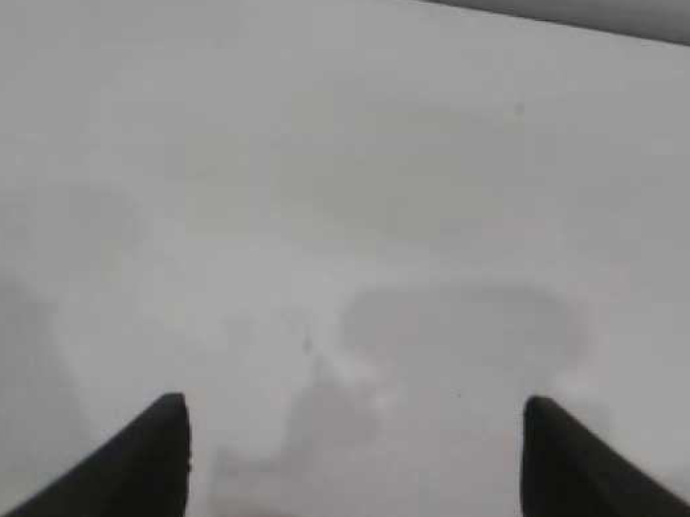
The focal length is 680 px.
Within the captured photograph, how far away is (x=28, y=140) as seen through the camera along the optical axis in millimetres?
276

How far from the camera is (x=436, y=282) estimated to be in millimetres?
235

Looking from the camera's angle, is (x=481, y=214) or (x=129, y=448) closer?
(x=129, y=448)

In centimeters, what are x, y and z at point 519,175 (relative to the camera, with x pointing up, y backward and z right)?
(2.9, -23.8, 6.1)

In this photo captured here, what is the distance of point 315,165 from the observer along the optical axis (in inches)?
9.93

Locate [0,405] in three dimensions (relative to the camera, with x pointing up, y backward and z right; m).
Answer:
(-0.054, -0.255, -0.127)

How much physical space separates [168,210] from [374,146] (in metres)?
0.081

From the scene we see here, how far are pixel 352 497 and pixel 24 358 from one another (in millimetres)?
133

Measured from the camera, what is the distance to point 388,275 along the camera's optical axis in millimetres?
239

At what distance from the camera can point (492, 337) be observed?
228 mm

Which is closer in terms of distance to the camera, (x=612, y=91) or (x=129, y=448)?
(x=129, y=448)

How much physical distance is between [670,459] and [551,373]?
0.142 ft

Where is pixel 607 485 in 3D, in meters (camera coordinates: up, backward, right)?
(-0.030, -0.089, 0.034)

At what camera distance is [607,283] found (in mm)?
225

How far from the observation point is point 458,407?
8.86 inches

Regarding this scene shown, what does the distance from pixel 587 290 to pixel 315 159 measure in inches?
4.20

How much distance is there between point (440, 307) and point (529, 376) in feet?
0.121

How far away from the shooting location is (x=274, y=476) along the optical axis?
23.1 centimetres

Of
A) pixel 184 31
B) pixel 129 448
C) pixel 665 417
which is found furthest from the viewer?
pixel 184 31

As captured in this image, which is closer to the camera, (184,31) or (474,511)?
(474,511)

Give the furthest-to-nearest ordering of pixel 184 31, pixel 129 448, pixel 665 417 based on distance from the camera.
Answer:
pixel 184 31, pixel 665 417, pixel 129 448

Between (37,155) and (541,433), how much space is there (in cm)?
23.6

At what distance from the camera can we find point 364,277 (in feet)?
0.787
